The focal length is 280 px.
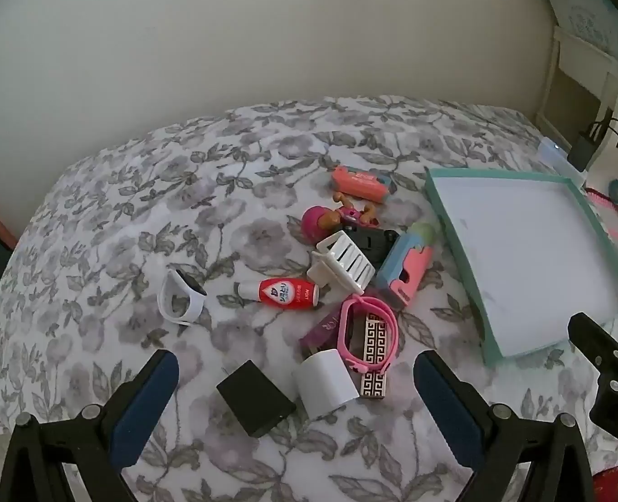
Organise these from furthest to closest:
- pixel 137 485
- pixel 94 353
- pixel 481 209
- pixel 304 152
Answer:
pixel 304 152 → pixel 481 209 → pixel 94 353 → pixel 137 485

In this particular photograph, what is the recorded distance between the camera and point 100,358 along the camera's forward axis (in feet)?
0.776

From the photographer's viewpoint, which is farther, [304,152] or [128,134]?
[128,134]

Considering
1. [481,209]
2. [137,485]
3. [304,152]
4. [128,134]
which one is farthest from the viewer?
[128,134]

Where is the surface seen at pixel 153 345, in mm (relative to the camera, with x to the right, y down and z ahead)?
(-160, 96, 244)

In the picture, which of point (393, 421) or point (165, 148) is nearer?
point (393, 421)

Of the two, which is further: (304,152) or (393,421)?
(304,152)

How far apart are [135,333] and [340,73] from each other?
0.587 m

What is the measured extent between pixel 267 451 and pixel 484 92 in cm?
77.9

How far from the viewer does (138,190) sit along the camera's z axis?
0.409 m

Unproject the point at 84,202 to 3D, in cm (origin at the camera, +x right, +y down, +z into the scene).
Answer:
(-45.8, -11.2, 43.2)

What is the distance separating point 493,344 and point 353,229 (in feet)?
0.552

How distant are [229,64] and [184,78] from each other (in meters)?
0.108

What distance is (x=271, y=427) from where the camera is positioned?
0.613ft

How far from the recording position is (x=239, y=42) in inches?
17.49

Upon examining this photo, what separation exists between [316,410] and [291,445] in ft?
0.148

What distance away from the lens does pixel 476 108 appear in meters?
0.473

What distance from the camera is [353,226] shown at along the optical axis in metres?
0.269

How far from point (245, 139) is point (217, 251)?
23.8 centimetres

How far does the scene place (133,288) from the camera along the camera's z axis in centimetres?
28.9

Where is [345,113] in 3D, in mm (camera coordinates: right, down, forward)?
(69, -252, 464)

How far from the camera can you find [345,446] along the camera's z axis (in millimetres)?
179

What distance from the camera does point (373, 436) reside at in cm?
18.1
